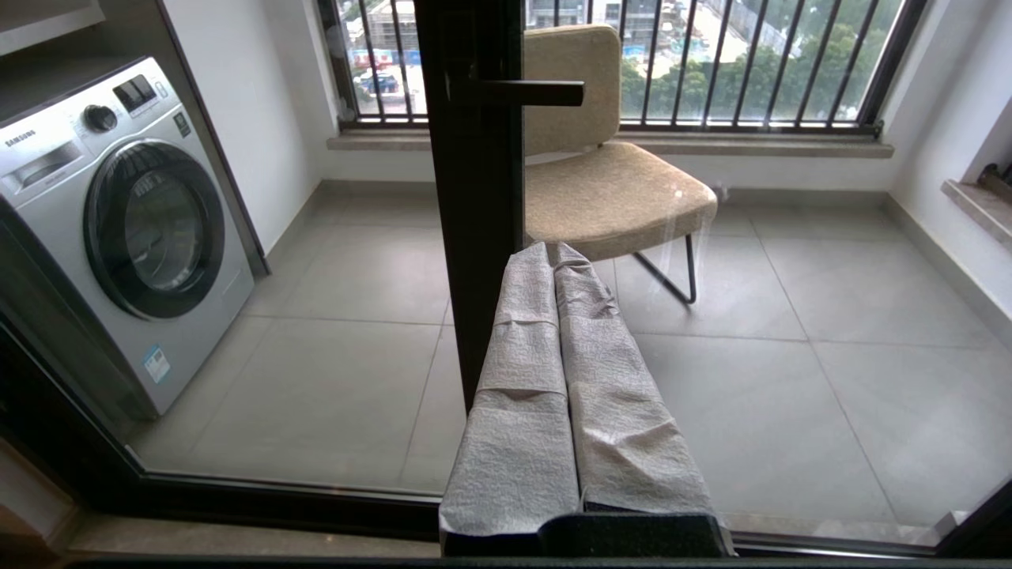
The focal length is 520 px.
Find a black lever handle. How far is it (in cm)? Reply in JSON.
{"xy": [511, 92], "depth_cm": 43.9}
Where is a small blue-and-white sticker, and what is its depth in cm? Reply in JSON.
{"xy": [156, 364], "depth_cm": 136.8}
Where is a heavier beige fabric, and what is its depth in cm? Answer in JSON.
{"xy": [571, 54], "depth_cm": 160.8}
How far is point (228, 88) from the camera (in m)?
1.640
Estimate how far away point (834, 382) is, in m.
1.457
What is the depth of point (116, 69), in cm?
124.4
